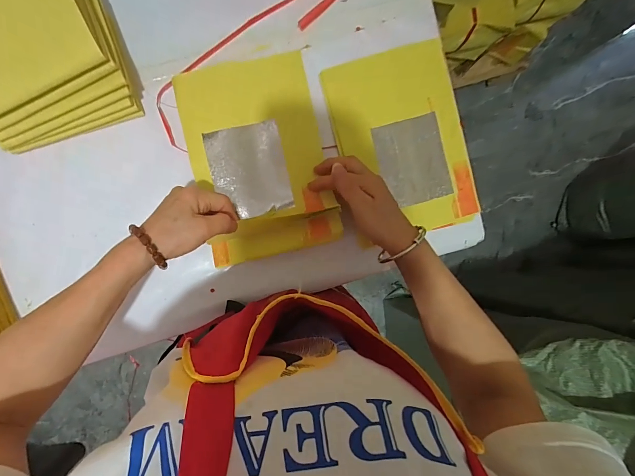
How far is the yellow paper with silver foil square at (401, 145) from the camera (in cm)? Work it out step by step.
Endpoints: (388, 50), (433, 230)
Real size ≈ 23.9 cm
Size in pixels = √((433 − 388)² + (230 − 50)²) = 186 px
Focal length ≈ 320 px
Distance from the camera = focal length × real size / size in pixels = 320 × 23.9 / 186 = 41.1 cm
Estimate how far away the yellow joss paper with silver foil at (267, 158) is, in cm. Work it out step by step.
Endpoints: (232, 61), (280, 253)
Real size ≈ 23.3 cm
Size in pixels = √((280 − 232)² + (253 − 61)²) = 198 px
Distance from the camera = focal length × real size / size in pixels = 320 × 23.3 / 198 = 37.7 cm
